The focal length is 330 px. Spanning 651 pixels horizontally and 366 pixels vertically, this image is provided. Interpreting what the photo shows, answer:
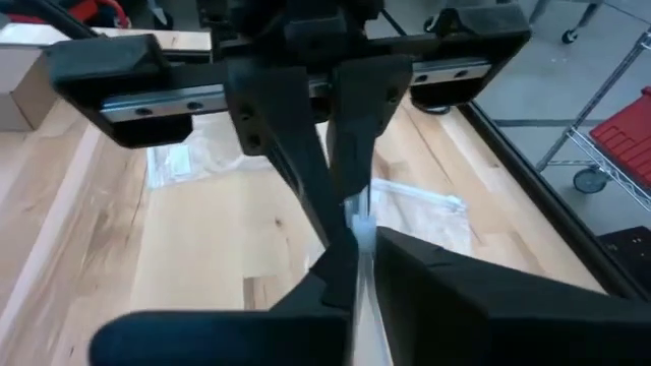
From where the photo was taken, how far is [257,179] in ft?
1.236

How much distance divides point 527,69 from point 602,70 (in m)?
0.708

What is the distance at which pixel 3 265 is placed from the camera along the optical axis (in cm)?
27.3

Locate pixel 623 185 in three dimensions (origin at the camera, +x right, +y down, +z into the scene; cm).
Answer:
(99.2, 0.1, 109.8)

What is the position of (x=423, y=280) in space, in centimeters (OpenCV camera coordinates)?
(1.9, 1.9, 6.6)

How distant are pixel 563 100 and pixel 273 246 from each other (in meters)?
2.616

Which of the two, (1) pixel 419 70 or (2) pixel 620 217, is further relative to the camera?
(2) pixel 620 217

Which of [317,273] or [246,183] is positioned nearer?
[317,273]

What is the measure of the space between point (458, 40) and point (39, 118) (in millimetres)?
476

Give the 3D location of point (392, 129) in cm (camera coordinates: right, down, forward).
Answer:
(9.4, -8.1, 48.2)

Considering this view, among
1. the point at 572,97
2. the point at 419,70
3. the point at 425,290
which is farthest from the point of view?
the point at 572,97

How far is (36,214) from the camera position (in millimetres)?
310

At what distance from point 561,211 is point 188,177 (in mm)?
432

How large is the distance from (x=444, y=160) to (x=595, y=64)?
10.600 feet

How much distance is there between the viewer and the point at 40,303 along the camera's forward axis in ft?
0.842

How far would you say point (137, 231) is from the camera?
0.312m

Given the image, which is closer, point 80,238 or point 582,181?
point 80,238

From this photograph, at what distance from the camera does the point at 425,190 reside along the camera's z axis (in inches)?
15.87

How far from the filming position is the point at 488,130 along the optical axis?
489 mm

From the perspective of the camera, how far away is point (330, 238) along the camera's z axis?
0.395 feet

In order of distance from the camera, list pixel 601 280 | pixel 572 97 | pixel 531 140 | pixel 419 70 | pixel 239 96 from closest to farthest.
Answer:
1. pixel 239 96
2. pixel 419 70
3. pixel 601 280
4. pixel 531 140
5. pixel 572 97

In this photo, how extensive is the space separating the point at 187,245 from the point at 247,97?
0.234m

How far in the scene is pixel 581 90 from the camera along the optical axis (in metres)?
2.368
